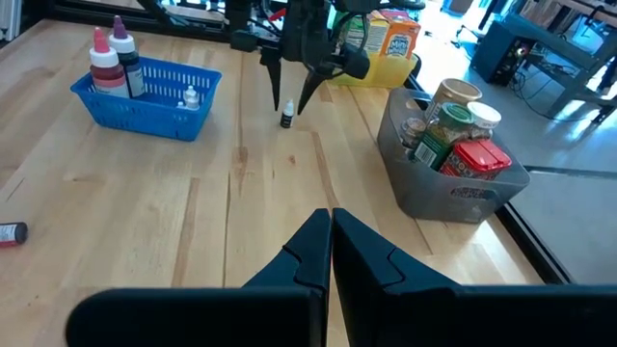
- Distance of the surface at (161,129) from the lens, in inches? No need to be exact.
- 16 inches
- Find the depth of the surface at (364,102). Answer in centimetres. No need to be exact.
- 60 centimetres
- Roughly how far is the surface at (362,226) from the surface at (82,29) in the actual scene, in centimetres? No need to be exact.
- 74 centimetres
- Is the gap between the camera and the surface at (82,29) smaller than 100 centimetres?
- yes
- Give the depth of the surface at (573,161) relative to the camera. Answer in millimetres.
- 2348 millimetres
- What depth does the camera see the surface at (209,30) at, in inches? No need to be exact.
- 26 inches
